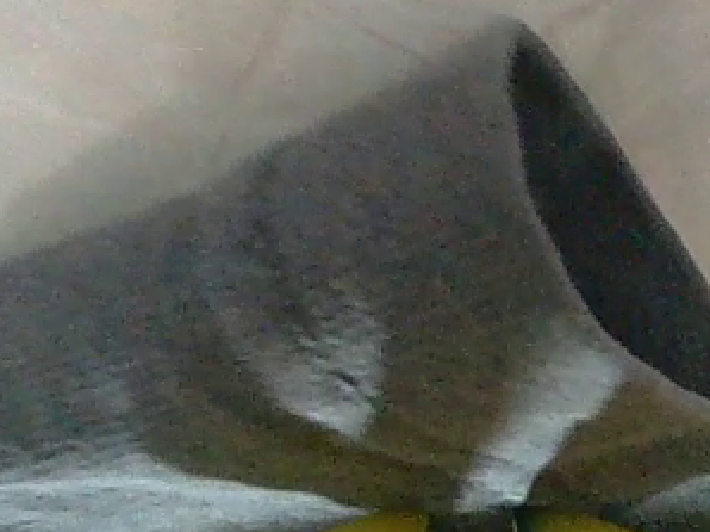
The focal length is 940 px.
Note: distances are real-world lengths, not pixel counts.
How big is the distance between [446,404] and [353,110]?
27 mm

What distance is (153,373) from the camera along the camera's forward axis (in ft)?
0.27

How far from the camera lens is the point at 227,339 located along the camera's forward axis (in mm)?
82

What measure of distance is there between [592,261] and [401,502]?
0.03m

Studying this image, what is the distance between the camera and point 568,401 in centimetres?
8.0

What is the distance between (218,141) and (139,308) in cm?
1.7

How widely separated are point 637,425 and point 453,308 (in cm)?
1.9

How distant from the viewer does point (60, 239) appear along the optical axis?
3.30 inches

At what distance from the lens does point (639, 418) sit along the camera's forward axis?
0.262ft

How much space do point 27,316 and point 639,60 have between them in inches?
2.23

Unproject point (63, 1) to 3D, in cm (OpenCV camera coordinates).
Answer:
(-2.2, -2.0, 7.2)

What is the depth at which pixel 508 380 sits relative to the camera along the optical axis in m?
0.08

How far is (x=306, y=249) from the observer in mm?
79

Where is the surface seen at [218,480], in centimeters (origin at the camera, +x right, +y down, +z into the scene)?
(-1.2, 1.9, 8.7)

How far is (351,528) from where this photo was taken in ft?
0.28

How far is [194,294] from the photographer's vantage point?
0.267ft

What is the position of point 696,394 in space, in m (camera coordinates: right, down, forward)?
(0.030, 0.011, 0.081)
